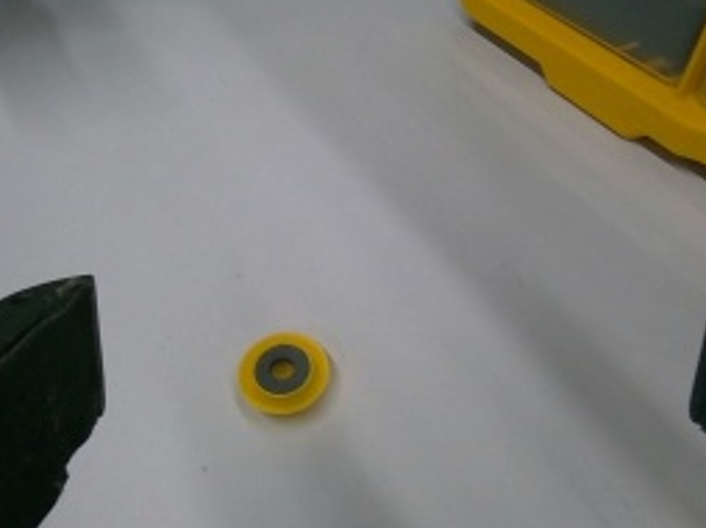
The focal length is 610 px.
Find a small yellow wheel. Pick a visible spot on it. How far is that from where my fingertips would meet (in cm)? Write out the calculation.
Where the fingertips would meet: pixel (383, 285), depth ≈ 11.2 cm
Small yellow wheel: pixel (284, 368), depth ≈ 20.1 cm
Forward = object depth - fingertip depth = 20.1 - 11.2 = 8.9 cm
Right of the fingertips ≈ -2.6 cm
Down from the fingertips ≈ 3.3 cm
Distance = √(forward² + right² + down²) = √(8.9² + (-2.6)² + 3.3²) = 9.8 cm
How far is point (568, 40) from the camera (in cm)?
27.9
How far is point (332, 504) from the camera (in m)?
0.17
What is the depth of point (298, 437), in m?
0.19
